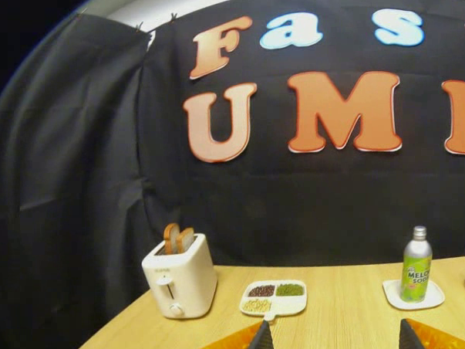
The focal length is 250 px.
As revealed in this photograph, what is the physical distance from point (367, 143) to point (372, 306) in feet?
1.769

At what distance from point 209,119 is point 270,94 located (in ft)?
0.789

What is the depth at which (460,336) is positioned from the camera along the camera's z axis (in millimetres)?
206

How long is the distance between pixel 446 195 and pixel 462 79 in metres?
0.480

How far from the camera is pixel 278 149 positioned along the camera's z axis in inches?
32.19

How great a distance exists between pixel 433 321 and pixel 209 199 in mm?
825

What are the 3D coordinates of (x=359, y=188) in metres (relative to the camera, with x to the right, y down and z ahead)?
(0.388, 0.043, 0.707)

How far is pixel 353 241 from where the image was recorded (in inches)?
28.26

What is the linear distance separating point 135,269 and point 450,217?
1.219 metres

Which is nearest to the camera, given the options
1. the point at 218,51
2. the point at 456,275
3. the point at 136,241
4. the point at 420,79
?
the point at 456,275

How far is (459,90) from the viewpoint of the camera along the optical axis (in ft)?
1.785

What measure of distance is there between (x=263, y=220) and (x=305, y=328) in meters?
0.495

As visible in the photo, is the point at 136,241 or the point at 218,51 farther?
the point at 136,241

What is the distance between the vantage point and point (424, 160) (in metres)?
0.613

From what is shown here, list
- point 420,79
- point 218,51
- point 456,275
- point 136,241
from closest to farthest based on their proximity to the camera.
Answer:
point 456,275, point 420,79, point 218,51, point 136,241

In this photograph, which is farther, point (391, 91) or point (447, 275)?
point (391, 91)

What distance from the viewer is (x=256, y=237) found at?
87.4 cm

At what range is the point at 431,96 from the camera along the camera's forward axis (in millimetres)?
591

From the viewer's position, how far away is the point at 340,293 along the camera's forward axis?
1.621 feet

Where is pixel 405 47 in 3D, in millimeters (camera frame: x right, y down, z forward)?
(500, -543, 616)

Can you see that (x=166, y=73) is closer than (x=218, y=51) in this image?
No

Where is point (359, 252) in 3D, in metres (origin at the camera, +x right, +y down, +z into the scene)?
(0.406, 0.289, 0.709)

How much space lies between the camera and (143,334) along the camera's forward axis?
0.455 metres
